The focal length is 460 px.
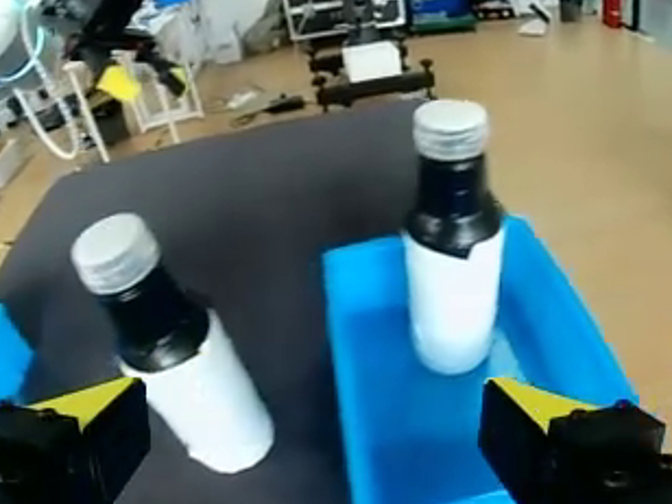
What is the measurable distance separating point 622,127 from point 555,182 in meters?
0.719

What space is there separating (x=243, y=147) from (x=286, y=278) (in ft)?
1.050

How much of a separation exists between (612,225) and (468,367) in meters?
1.548

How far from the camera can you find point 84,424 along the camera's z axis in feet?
0.246

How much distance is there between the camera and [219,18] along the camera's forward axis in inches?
149.93

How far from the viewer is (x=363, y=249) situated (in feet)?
1.202

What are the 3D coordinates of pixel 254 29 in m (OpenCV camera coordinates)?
(-0.736, -1.986, 3.751)

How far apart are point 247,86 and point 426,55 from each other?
1.336m

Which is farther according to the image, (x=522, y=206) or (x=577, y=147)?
(x=577, y=147)

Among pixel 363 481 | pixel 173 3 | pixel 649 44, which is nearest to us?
pixel 363 481

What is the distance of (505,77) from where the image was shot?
265.9 centimetres

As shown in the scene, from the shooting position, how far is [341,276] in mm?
373

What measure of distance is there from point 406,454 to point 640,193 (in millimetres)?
1874

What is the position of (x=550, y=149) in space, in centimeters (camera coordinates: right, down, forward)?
(101.9, -47.5, 198.2)

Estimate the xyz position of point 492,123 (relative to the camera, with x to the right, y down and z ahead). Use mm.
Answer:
(813, -663, 2243)

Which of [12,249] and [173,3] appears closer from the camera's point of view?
[12,249]

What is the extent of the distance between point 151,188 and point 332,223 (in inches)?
12.09

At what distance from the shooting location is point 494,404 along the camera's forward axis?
0.098 m

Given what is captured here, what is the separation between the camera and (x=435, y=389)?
1.090 ft

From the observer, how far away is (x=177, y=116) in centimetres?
291.4

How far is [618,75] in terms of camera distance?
8.290ft

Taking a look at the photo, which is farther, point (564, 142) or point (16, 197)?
point (16, 197)

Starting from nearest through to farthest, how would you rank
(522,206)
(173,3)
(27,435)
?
(27,435), (522,206), (173,3)
